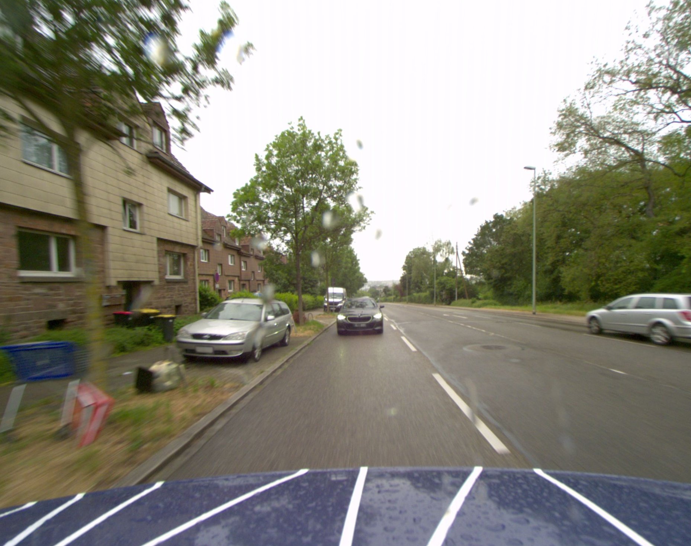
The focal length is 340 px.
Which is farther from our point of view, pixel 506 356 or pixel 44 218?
pixel 44 218

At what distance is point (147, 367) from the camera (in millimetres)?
7953

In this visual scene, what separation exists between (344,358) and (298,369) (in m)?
1.58

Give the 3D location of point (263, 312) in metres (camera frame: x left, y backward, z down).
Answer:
(2.15, -9.12, 1.08)

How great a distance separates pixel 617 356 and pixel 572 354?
3.33ft

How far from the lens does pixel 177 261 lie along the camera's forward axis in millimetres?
16865

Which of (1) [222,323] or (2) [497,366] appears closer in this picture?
(2) [497,366]

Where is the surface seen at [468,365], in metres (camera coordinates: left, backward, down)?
(-2.90, -7.59, 2.15)

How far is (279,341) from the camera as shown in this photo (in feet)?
32.0

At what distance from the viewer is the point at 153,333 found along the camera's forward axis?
10.8m

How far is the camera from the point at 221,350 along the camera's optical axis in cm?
722

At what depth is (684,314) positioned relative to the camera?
27.1ft

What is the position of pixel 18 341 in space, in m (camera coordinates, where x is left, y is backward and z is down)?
(7.68, -8.38, 1.64)

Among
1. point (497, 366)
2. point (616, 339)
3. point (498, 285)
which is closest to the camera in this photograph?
point (497, 366)

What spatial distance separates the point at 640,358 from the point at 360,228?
452 inches

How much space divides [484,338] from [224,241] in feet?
91.5

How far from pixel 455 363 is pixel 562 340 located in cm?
613

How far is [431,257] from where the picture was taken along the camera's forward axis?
6927 centimetres

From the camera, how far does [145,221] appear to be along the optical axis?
13.2 m

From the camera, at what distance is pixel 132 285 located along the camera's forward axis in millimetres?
12821

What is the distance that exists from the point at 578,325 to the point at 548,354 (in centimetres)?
1071

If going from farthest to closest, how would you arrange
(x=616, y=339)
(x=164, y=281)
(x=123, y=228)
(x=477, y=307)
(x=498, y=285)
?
(x=498, y=285) > (x=477, y=307) > (x=164, y=281) > (x=123, y=228) > (x=616, y=339)

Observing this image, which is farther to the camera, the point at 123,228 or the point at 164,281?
the point at 164,281
